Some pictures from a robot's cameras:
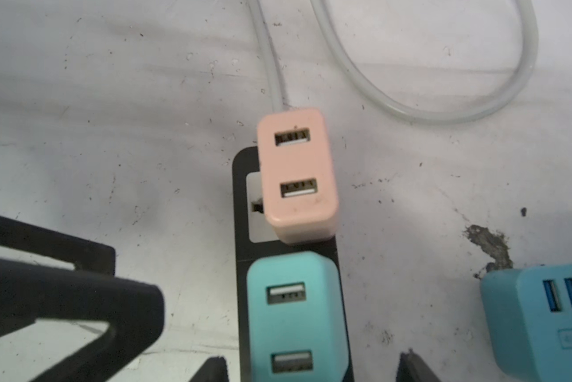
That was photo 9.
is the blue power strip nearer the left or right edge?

Right.

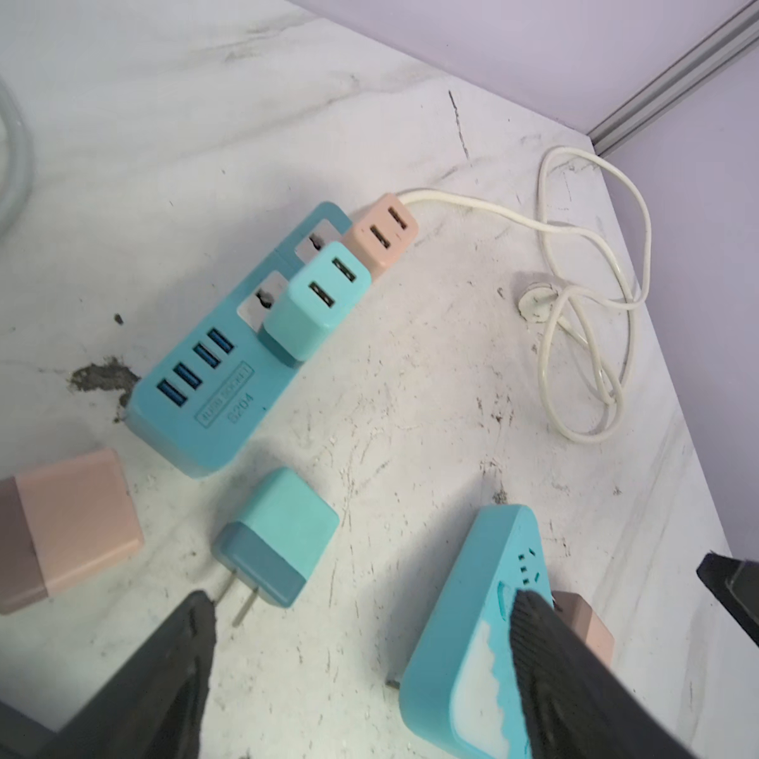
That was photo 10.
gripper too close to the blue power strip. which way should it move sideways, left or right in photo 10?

Right.

